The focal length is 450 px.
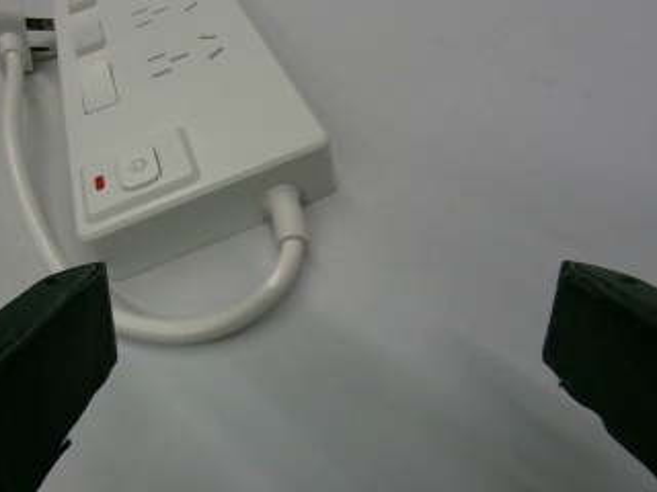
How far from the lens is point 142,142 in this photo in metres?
0.149

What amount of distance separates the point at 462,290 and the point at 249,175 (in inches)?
2.88

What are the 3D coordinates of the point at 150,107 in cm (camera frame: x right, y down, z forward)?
(-6.7, -5.2, 16.1)

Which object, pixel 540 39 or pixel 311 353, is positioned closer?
pixel 311 353

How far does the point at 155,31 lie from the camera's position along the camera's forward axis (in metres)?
0.191

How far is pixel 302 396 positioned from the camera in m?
0.121

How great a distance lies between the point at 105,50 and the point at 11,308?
162 millimetres

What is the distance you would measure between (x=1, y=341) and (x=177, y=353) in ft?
0.242

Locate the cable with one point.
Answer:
[245, 308]

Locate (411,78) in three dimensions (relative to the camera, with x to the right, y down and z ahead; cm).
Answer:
(3.5, -7.1, 19.3)

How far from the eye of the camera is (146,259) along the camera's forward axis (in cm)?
14.6

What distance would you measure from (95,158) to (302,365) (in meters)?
0.098

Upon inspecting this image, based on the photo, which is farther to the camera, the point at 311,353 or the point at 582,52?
the point at 582,52

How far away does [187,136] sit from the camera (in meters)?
0.150

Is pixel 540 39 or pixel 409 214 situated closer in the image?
pixel 409 214

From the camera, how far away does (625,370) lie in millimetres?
76

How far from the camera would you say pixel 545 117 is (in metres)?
0.172

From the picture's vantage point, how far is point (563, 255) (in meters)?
0.139
